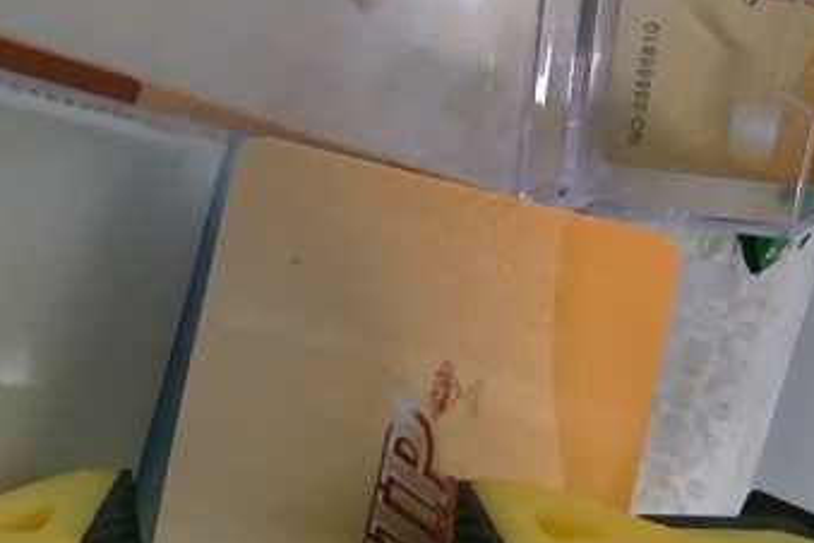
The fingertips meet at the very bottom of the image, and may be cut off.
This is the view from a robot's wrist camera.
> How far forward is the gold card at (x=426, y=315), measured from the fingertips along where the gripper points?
about 0.9 cm
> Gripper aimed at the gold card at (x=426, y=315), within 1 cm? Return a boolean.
false
